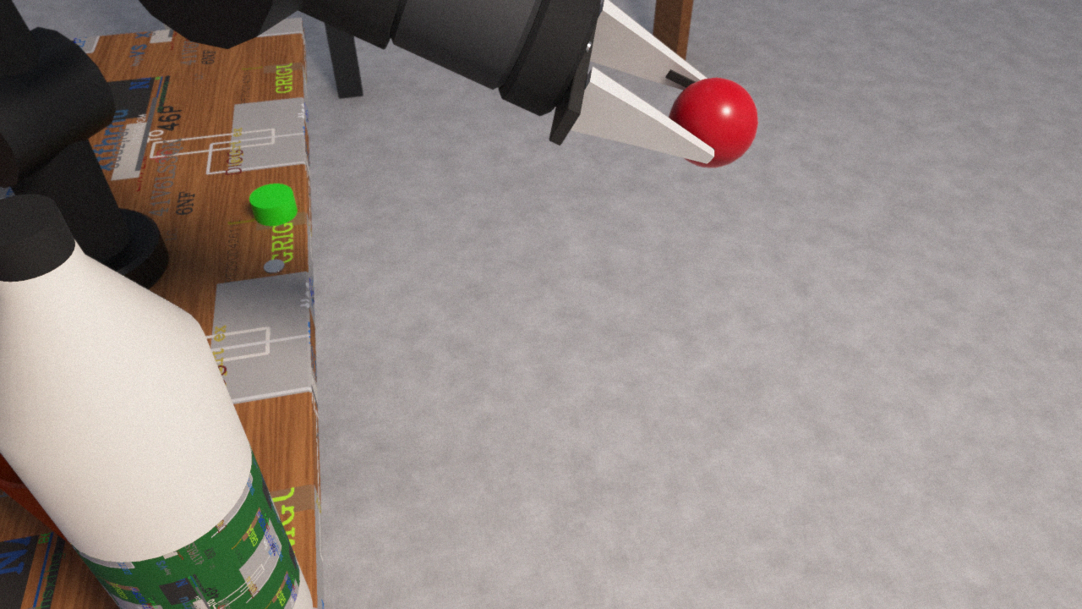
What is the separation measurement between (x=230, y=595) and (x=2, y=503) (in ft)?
0.877

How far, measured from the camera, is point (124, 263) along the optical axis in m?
0.688

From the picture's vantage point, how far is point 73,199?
0.644 meters

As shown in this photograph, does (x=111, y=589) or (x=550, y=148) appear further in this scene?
(x=550, y=148)

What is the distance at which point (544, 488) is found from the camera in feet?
4.588

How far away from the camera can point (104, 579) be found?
14.70 inches

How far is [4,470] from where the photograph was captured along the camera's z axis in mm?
481

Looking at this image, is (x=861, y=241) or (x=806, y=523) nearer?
(x=806, y=523)

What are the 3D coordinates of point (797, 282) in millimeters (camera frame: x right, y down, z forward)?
(574, -48, 1791)

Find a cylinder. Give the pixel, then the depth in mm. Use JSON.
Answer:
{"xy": [273, 205], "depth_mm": 772}

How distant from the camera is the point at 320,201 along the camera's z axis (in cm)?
201.3

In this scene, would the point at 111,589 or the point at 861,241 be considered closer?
the point at 111,589

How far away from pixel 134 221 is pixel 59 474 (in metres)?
0.482

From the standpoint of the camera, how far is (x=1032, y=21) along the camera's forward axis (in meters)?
2.783

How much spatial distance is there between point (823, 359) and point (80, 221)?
1365mm

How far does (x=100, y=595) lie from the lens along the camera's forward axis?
1.661ft

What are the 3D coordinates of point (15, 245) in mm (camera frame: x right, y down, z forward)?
(-178, -20, 271)

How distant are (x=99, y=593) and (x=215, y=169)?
0.481 meters
